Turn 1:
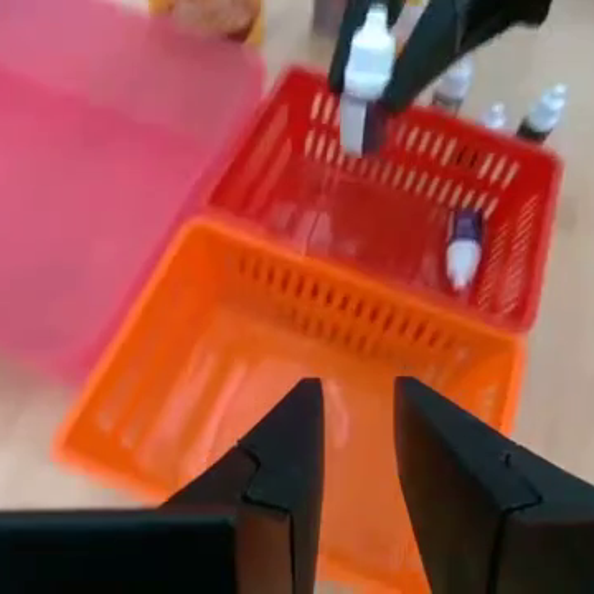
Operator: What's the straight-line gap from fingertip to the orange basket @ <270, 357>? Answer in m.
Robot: 0.153 m
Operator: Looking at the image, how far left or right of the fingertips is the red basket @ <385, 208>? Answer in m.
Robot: 0.035 m to the right
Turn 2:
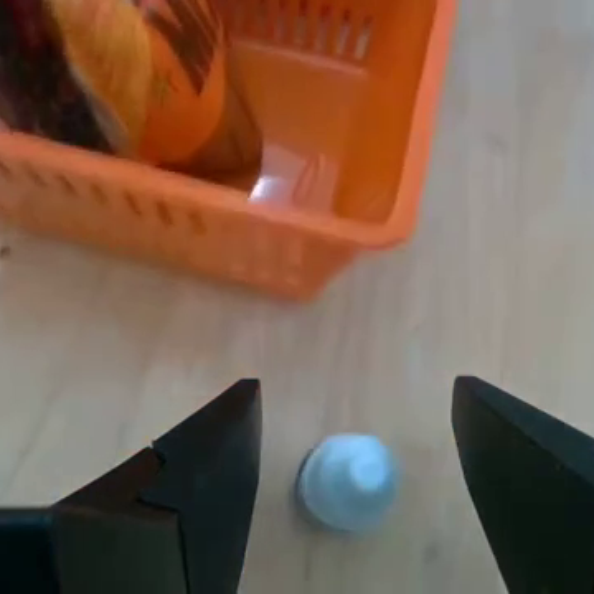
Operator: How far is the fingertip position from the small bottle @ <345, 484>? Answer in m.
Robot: 0.021 m
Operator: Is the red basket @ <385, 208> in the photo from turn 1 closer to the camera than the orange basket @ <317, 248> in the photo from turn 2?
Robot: No
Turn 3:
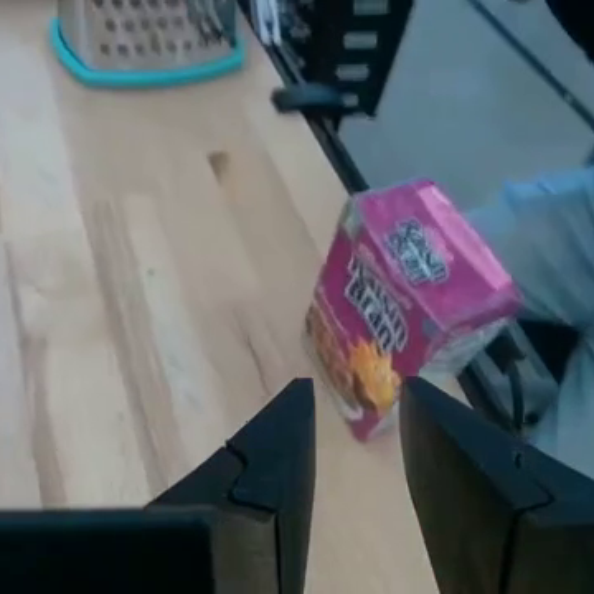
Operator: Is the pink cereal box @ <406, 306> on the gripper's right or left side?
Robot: Right
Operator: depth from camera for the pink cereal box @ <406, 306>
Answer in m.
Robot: 0.202 m
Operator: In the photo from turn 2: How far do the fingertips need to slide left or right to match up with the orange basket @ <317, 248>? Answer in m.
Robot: 0.008 m to the left
